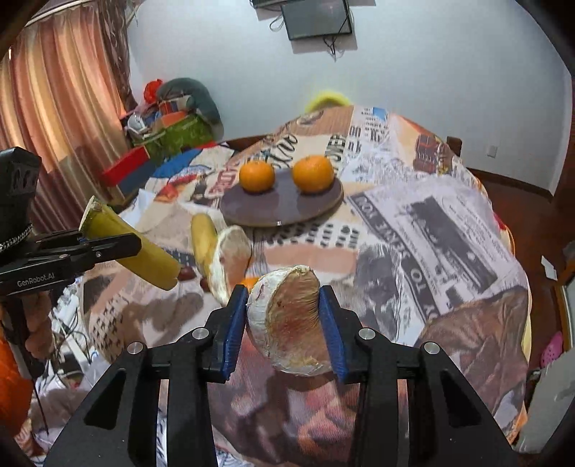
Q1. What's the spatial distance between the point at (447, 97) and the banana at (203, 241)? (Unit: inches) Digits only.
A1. 63.0

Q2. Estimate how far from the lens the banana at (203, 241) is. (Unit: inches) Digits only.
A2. 10.5

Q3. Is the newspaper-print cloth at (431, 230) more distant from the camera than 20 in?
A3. No.

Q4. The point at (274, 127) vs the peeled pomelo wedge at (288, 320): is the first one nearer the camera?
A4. No.

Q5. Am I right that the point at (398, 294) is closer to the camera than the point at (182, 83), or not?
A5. Yes.

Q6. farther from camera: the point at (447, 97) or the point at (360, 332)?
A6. point at (447, 97)

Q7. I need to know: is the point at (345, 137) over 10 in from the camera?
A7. Yes.

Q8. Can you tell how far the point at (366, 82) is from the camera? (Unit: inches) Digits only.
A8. 42.3

